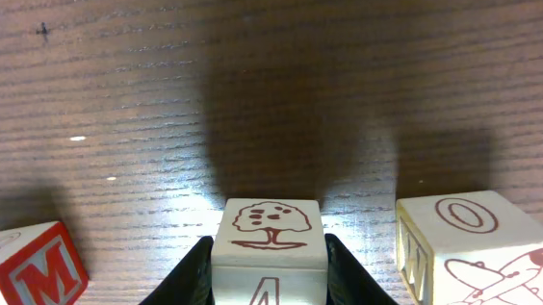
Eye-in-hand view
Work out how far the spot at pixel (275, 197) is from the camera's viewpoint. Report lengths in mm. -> About 108 millimeters.
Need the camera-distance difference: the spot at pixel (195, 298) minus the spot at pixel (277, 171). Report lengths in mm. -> About -32 millimeters.
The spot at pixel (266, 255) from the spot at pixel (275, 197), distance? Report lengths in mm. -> About 31 millimeters.
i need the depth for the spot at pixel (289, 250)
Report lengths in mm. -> About 81 millimeters.
